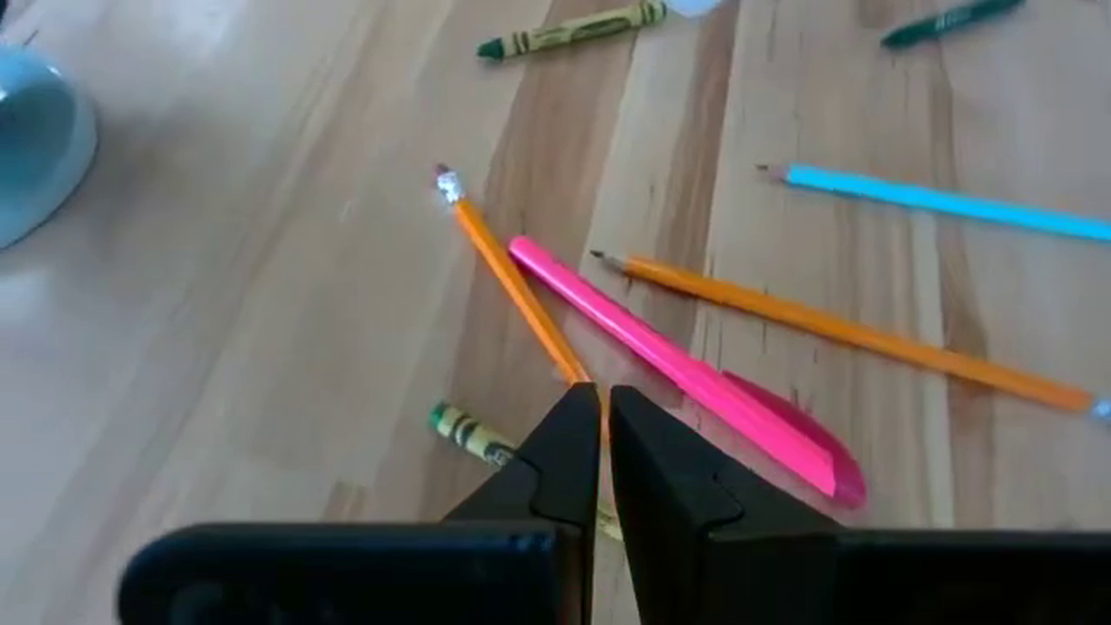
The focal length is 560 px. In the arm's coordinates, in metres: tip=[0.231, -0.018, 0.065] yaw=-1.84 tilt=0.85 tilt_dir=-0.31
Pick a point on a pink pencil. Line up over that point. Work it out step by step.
Pink pencil: pixel (684, 372)
Spot straight below the gripper: (582, 492)
Gap right in the picture ≈ 0.033 m
Gap up in the picture ≈ 0.036 m
Picture right, in the arm's axes = (cos(yaw), sin(yaw)) = (cos(-1.84), sin(-1.84)) = (-0.266, -0.964)
Picture up, in the arm's axes = (-sin(yaw), cos(yaw)) = (0.964, -0.266)
Move = gap right × picture right + gap up × picture up = 0.033 × (-0.266, -0.964) + 0.036 × (0.964, -0.266) = (0.026, -0.041) m
Goal = tip + move = (0.231, -0.018) + (0.026, -0.041) = (0.257, -0.059) m
Length of the move = √(0.026² + (-0.041)²) = 0.049 m
Lined up before moving (within 0.02 m)? 0.049 ≥ 0.02, so no
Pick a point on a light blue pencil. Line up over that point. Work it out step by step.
Light blue pencil: pixel (940, 198)
Spot straight below the gripper: (582, 492)
Gap right in the picture ≈ 0.143 m
Gap up in the picture ≈ 0.112 m
Picture right, in the arm's axes = (cos(yaw), sin(yaw)) = (cos(-1.84), sin(-1.84)) = (-0.266, -0.964)
Picture up, in the arm's axes = (-sin(yaw), cos(yaw)) = (0.964, -0.266)
Move = gap right × picture right + gap up × picture up = 0.143 × (-0.266, -0.964) + 0.112 × (0.964, -0.266) = (0.070, -0.168) m
Goal = tip + move = (0.231, -0.018) + (0.070, -0.168) = (0.301, -0.186) m
Length of the move = √(0.070² + (-0.168)²) = 0.182 m
Lined up before moving (within 0.02 m)? 0.182 ≥ 0.02, so no
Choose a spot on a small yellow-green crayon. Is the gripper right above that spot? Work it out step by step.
Small yellow-green crayon: pixel (464, 431)
Spot straight below the gripper: (582, 492)
Gap right in the picture ≈ -0.037 m
Gap up in the picture ≈ 0.017 m
Picture right, in the arm's axes = (cos(yaw), sin(yaw)) = (cos(-1.84), sin(-1.84)) = (-0.266, -0.964)
Picture up, in the arm's axes = (-sin(yaw), cos(yaw)) = (0.964, -0.266)
Move = gap right × picture right + gap up × picture up = -0.037 × (-0.266, -0.964) + 0.017 × (0.964, -0.266) = (0.026, 0.031) m
Goal = tip + move = (0.231, -0.018) + (0.026, 0.031) = (0.257, 0.013) m
Length of the move = √(0.026² + 0.031²) = 0.040 m
Lined up (within 0.02 m)? 0.040 ≥ 0.02, so no
